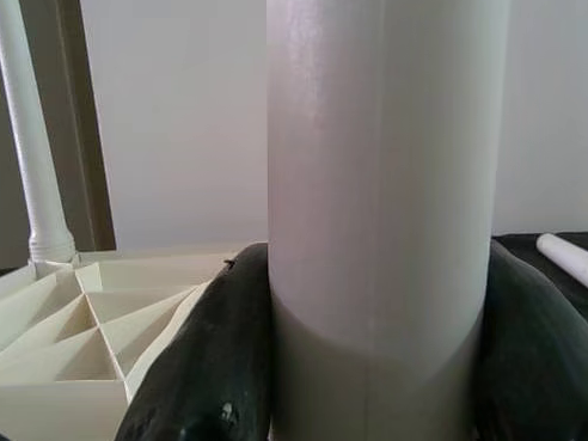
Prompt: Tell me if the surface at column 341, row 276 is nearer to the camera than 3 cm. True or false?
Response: false

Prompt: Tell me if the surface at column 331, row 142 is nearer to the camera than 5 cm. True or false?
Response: false

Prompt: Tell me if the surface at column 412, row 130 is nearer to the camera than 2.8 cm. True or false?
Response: false

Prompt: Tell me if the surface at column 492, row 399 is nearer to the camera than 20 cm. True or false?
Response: true

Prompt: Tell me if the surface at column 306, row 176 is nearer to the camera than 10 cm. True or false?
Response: true

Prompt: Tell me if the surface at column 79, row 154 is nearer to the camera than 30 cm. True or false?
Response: false

